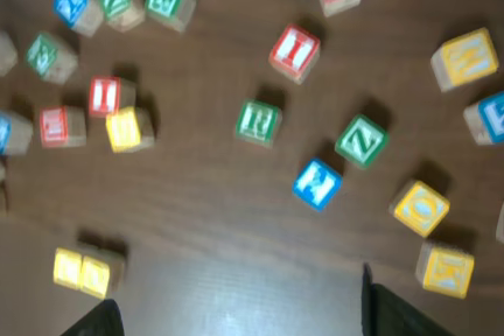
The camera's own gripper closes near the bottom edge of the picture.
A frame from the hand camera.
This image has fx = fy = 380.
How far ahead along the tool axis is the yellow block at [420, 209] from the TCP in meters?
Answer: approx. 0.179 meters
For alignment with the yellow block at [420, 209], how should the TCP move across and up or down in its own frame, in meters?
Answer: 0.141 meters to the right, 0.065 meters down
